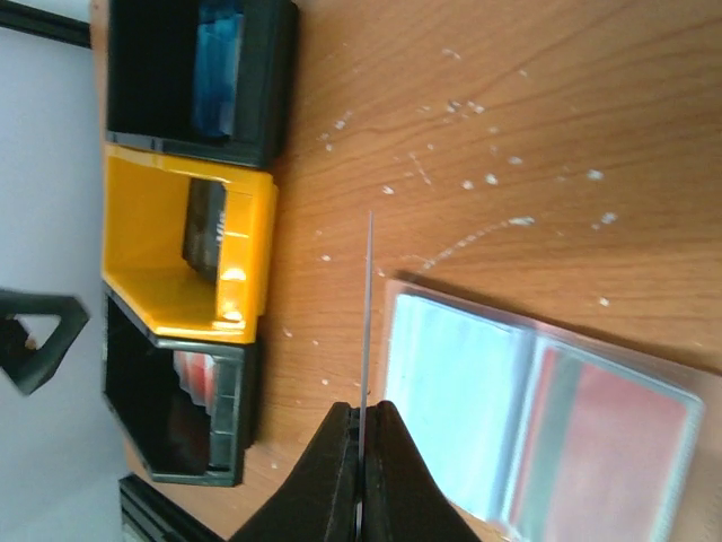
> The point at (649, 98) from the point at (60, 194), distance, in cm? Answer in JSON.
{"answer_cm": 78.4}
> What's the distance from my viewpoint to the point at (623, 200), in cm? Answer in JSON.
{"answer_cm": 16.5}
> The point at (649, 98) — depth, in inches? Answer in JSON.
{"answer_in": 6.2}
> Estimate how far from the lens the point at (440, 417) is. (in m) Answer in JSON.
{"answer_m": 0.219}
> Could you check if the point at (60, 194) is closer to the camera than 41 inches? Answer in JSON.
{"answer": true}
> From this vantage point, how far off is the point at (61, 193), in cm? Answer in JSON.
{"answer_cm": 68.8}
